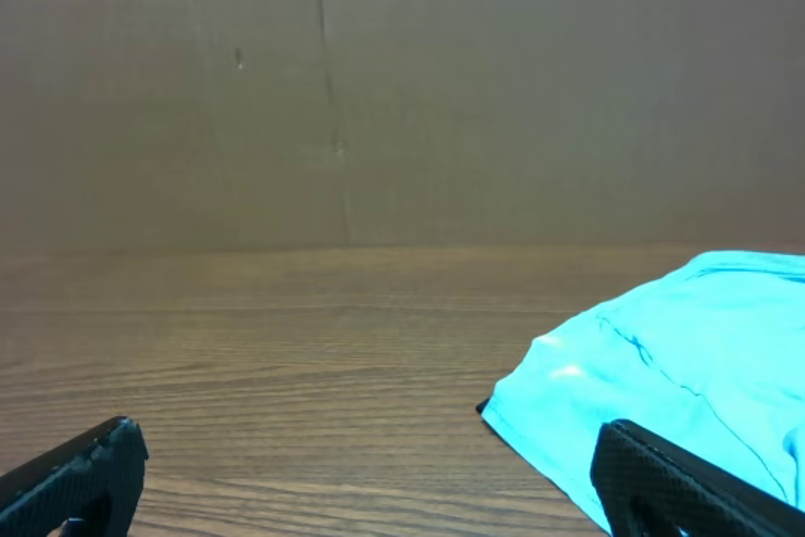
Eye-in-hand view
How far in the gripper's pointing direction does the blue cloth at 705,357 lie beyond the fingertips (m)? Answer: 0.234 meters
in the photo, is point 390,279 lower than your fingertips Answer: no
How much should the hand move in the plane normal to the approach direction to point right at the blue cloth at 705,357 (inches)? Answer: 10.1 inches right and 5.7 inches down
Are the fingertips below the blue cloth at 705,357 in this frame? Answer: yes
